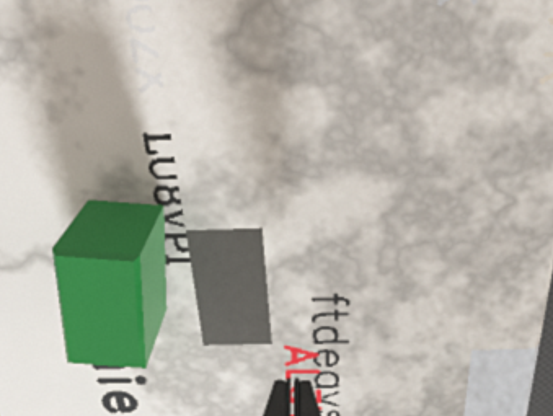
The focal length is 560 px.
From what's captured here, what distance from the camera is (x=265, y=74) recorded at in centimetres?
13.2

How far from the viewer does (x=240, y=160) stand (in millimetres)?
143

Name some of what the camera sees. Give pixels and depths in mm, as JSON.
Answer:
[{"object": "block", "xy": [111, 283], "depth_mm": 132}]

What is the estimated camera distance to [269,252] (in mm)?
156

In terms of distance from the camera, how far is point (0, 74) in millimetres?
136

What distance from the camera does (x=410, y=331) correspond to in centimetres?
16.8

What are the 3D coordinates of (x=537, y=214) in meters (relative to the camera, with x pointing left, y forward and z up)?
(-0.069, 0.147, -0.002)

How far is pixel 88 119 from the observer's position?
14.0 cm

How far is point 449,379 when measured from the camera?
17.6 cm

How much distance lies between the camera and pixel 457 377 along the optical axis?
6.91 inches
